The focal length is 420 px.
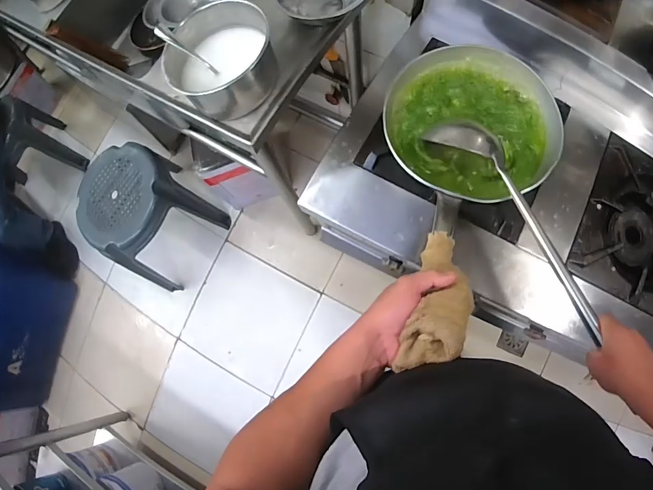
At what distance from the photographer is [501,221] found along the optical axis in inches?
25.68

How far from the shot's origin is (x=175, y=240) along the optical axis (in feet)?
4.987

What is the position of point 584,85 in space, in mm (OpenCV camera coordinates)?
(506, -329, 689)

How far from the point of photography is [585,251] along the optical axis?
62.5cm

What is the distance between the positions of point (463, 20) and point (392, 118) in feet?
1.052

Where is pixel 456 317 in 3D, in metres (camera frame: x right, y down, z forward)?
(0.136, 0.078, 0.426)

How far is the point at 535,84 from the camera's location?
608 millimetres

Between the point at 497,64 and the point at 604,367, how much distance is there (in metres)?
0.529

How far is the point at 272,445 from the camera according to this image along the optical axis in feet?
1.239

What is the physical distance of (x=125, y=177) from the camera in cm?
114.8

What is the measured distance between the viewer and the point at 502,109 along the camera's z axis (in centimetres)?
64.9

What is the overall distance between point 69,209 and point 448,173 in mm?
1769

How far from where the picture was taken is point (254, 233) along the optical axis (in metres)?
1.589

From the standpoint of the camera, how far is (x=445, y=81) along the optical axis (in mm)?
671

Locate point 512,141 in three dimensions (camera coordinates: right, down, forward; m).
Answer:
(0.300, -0.172, 0.628)

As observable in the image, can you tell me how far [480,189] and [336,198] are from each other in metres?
0.242

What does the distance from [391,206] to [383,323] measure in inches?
11.05
